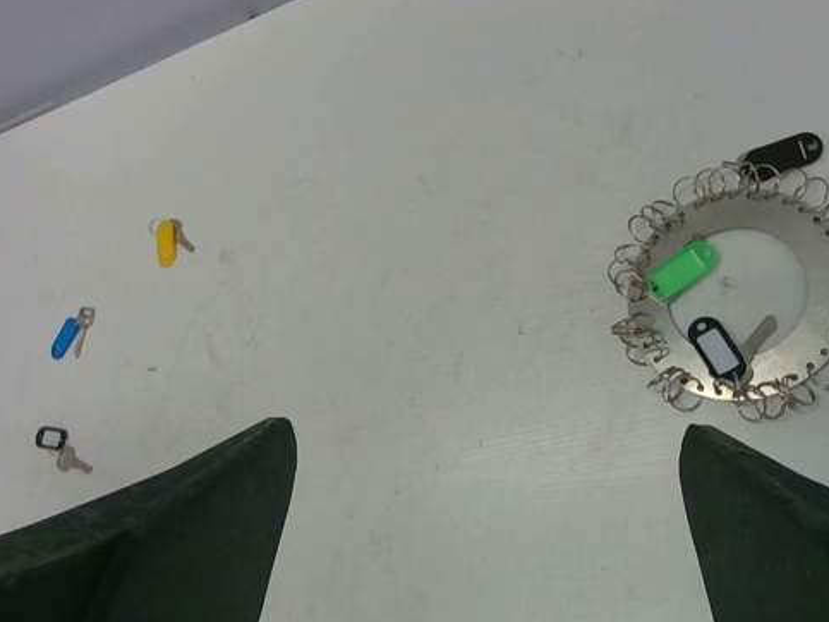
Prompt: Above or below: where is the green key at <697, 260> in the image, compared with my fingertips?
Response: above

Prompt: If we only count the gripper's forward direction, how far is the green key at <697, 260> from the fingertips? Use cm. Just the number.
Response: 24.8

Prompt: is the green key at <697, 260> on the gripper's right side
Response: yes

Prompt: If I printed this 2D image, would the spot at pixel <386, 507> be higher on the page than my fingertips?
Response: no

